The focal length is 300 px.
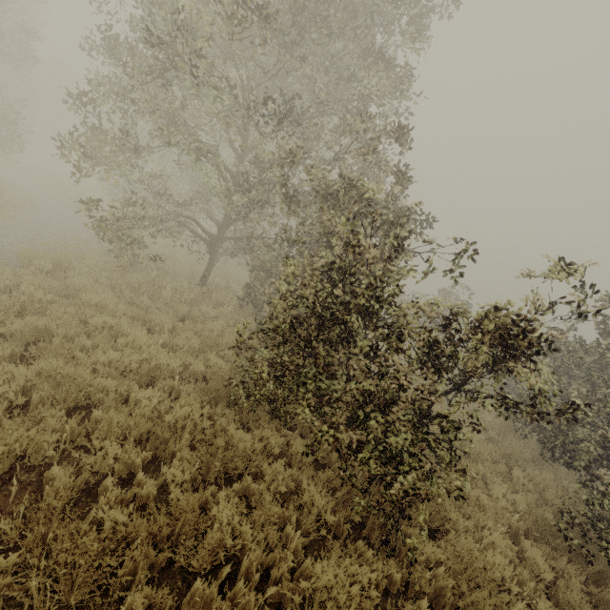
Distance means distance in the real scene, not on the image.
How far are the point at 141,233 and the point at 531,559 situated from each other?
1050 cm

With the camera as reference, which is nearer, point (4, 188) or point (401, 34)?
point (401, 34)

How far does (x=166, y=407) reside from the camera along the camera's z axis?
5.05 meters

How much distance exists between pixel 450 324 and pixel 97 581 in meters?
4.41

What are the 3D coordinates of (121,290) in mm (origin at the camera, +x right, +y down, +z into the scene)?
(-5485, -442, 9117)

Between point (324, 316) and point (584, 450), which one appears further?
point (584, 450)

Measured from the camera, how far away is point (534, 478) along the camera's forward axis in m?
7.67

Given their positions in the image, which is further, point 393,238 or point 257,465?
point 257,465

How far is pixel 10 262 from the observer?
8.63m

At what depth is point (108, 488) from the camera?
3.60 meters

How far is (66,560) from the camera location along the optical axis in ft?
8.73

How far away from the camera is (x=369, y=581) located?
354 cm

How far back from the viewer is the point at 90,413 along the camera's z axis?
4762 mm

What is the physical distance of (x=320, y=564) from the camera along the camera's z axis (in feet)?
10.6

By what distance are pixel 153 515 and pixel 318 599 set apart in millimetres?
1975

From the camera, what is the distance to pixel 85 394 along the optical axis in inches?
183

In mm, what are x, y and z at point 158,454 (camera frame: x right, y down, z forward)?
(-2151, 2193, 4484)

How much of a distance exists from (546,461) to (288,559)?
8295mm

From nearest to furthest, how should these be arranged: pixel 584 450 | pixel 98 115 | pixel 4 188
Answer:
pixel 584 450 → pixel 98 115 → pixel 4 188

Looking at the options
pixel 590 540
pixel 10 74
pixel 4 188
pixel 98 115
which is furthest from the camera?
pixel 10 74

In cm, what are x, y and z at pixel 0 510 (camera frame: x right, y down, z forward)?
(-316, 213, 316)
